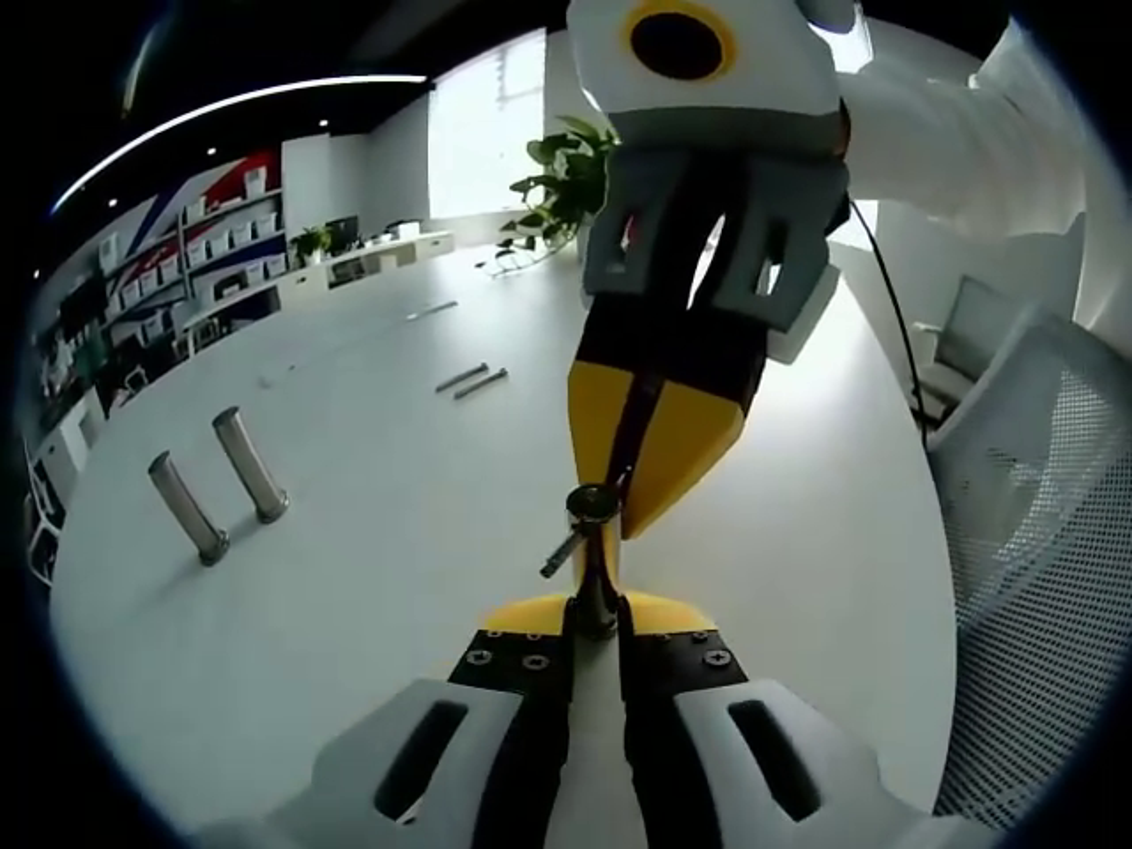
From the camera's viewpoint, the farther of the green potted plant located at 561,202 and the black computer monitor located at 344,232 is the black computer monitor.
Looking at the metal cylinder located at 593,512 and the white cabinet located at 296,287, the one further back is the white cabinet.
